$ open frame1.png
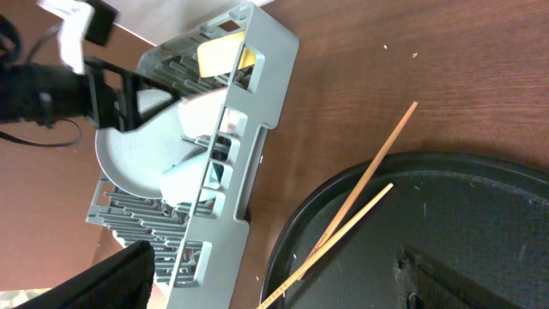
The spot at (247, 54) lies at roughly 0.42 m from the camera.
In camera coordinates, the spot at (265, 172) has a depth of 0.44 m.
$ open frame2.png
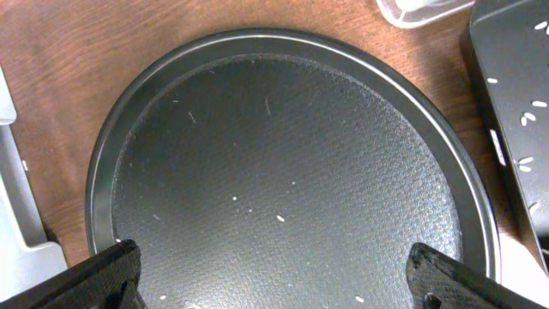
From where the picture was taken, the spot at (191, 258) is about 0.27 m away.
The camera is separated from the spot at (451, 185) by 0.19 m.
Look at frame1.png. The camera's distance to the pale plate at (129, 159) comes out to 0.46 m.
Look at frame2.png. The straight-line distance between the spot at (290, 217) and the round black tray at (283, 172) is 0.04 m.
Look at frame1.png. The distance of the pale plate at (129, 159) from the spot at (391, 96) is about 0.41 m.
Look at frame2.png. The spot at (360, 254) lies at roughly 0.22 m from the camera.
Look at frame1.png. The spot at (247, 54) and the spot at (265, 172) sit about 0.18 m from each other.
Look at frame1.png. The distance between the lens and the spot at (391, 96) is 0.33 m.
